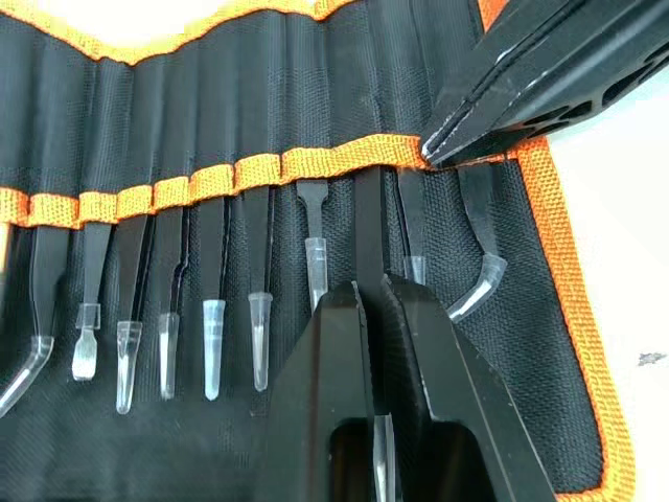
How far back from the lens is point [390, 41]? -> About 0.128 m from the camera.
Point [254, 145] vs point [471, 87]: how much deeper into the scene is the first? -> That's about 0.029 m.
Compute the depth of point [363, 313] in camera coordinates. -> Maybe 0.081 m.
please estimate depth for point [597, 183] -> Maybe 0.104 m.
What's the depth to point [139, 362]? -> Estimated at 0.120 m.
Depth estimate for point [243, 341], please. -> That's 0.113 m.
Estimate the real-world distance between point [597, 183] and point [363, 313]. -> Just about 0.072 m.
